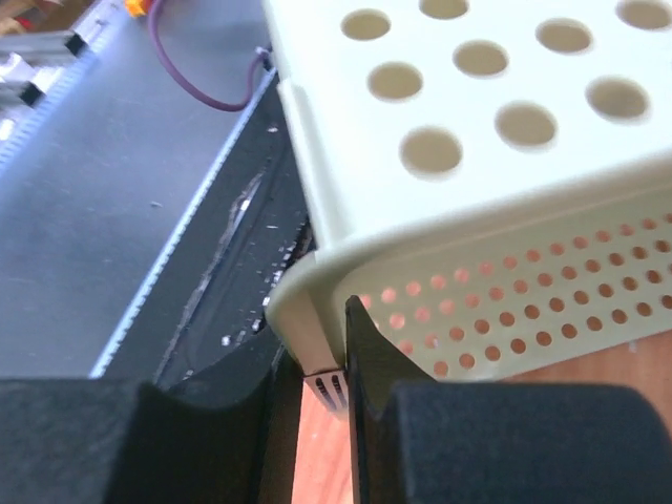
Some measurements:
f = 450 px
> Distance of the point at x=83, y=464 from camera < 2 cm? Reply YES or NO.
NO
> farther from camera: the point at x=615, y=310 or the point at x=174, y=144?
the point at x=174, y=144
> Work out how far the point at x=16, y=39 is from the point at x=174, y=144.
50.3 cm
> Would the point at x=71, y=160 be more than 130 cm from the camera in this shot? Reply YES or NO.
NO
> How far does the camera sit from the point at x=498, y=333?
23.9 cm
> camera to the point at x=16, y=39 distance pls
75.6 cm
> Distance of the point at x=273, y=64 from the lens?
50.8 cm
